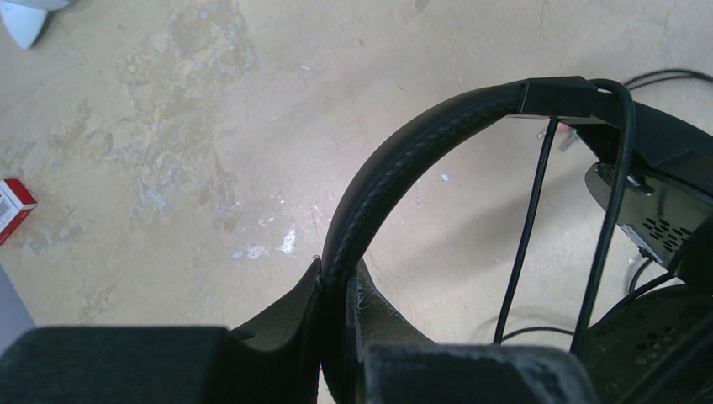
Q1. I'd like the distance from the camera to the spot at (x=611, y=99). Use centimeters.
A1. 11.0 cm.

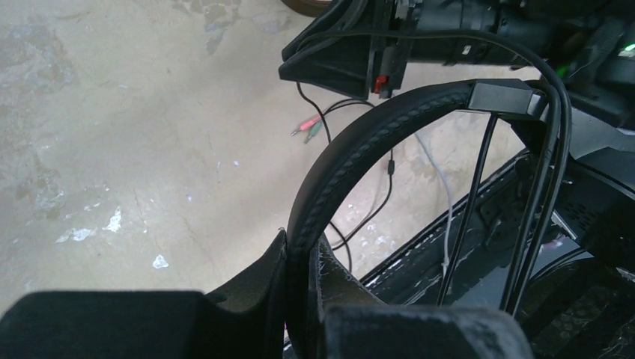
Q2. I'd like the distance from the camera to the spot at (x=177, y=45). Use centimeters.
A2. 39.1 cm.

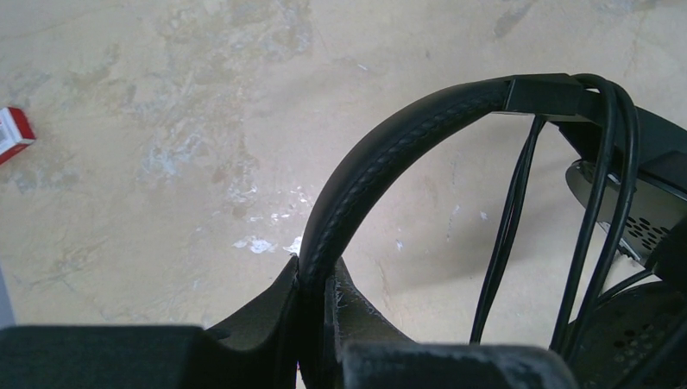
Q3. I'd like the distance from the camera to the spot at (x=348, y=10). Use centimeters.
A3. 31.1 cm.

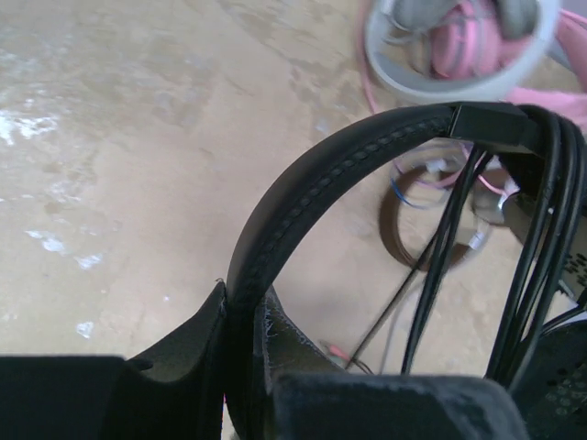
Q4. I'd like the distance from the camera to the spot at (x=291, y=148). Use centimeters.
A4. 46.1 cm.

